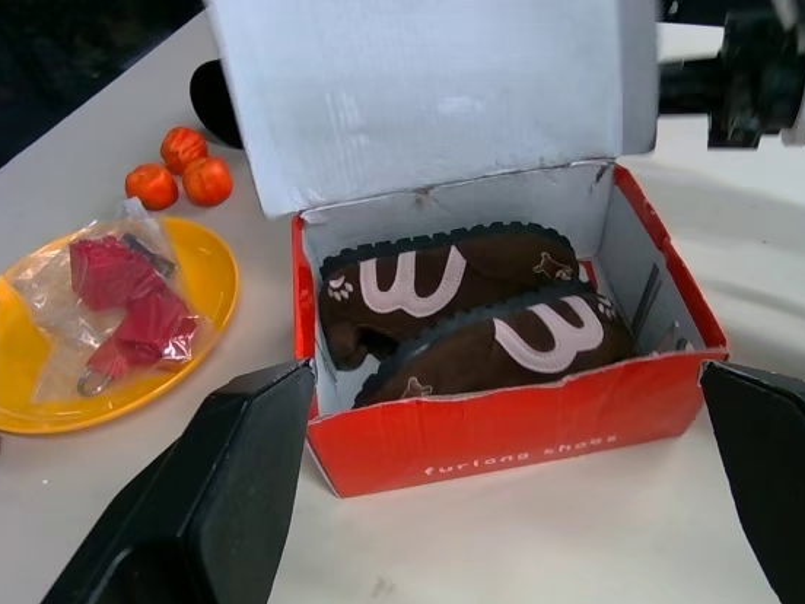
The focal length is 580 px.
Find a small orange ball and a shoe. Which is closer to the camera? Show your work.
Small orange ball: at (149, 183), depth ≈ 48.5 cm
Shoe: at (525, 342), depth ≈ 30.0 cm
Depths: 30.0 < 48.5
Answer: shoe
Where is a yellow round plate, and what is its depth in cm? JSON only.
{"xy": [204, 256], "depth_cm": 43.9}
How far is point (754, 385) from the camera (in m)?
0.086
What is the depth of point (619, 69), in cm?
31.8
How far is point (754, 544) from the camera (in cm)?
8.5
